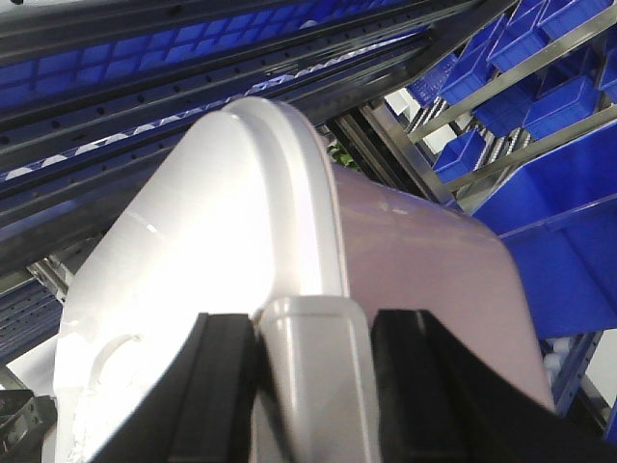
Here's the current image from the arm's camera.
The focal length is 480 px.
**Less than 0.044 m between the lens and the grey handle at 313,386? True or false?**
false

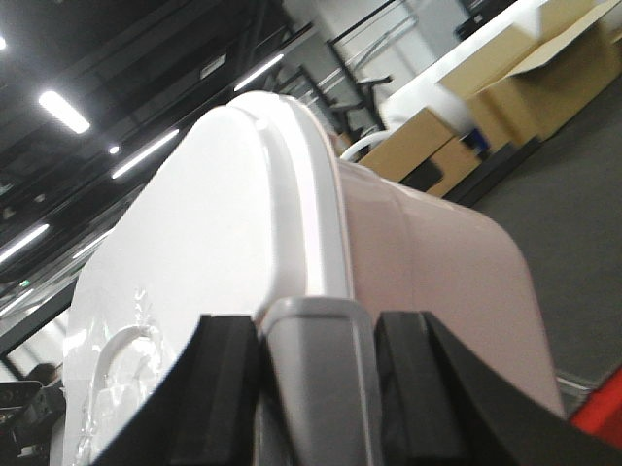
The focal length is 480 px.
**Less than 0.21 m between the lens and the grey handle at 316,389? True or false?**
true

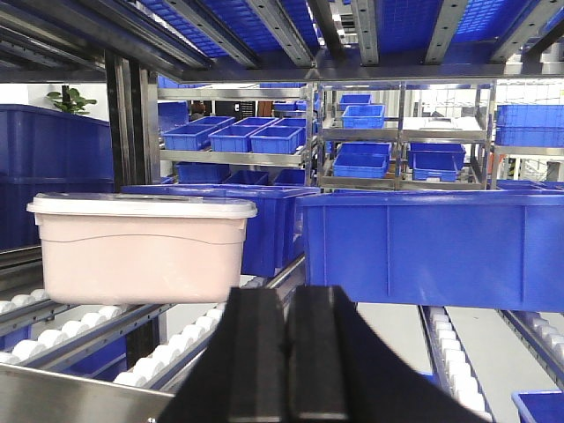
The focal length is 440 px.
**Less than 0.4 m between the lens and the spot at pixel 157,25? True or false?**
false

